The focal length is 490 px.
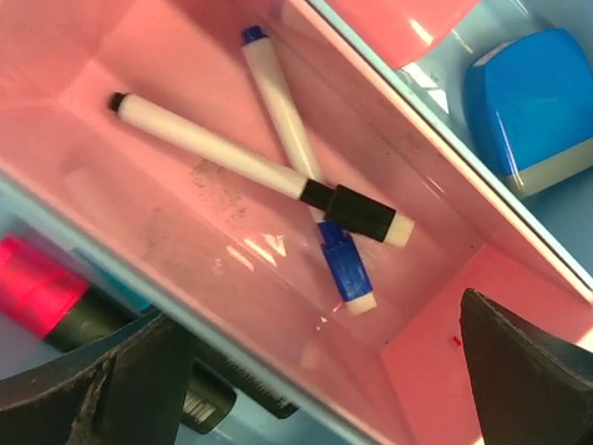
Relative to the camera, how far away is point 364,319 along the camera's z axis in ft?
0.676

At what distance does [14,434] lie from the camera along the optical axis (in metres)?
0.066

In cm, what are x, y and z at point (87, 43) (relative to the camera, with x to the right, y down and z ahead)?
(-6.6, -5.7, 16.2)

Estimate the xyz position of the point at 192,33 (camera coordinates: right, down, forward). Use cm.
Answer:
(-3.5, -6.5, 17.3)

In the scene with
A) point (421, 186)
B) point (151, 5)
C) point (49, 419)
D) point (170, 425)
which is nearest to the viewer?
point (49, 419)

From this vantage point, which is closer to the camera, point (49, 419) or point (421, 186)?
point (49, 419)

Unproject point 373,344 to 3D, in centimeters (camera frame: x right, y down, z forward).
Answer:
(3.3, 5.3, 20.8)

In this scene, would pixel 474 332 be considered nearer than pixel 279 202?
Yes

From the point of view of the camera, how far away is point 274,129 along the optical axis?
7.21 inches

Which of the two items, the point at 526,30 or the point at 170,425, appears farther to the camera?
the point at 526,30

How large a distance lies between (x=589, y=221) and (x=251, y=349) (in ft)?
0.422

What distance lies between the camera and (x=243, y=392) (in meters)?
0.198

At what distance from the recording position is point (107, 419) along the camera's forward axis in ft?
0.299

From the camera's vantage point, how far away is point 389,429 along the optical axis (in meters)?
0.148

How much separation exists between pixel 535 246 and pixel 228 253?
10.6 cm

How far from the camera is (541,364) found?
8.7 centimetres

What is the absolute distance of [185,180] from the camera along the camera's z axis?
0.610 ft

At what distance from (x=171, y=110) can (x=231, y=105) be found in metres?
0.021

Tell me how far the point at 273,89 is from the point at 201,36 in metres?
0.030

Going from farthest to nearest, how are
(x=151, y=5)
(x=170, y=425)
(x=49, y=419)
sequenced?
(x=151, y=5) → (x=170, y=425) → (x=49, y=419)

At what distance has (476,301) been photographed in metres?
0.131

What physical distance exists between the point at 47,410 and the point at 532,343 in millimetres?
88

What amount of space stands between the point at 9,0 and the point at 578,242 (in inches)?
7.08
